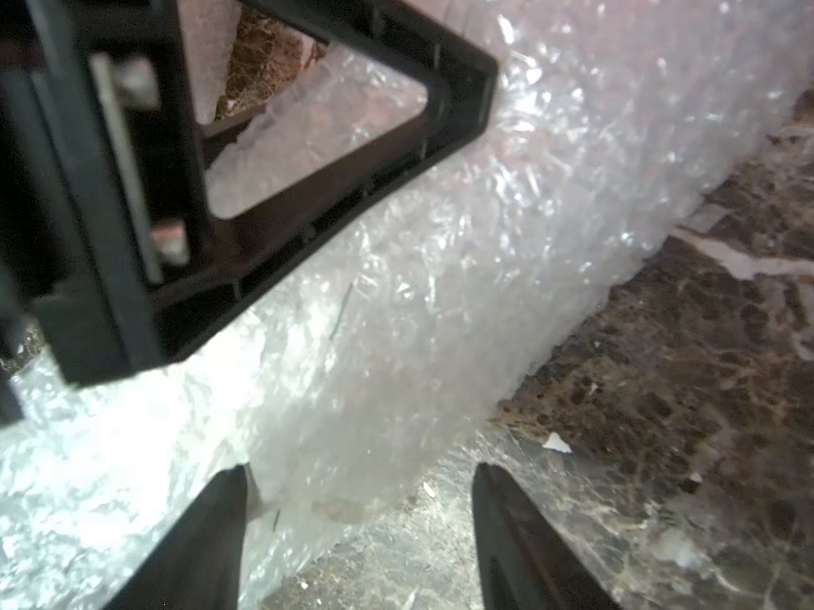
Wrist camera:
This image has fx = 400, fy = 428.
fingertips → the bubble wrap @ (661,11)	114 mm
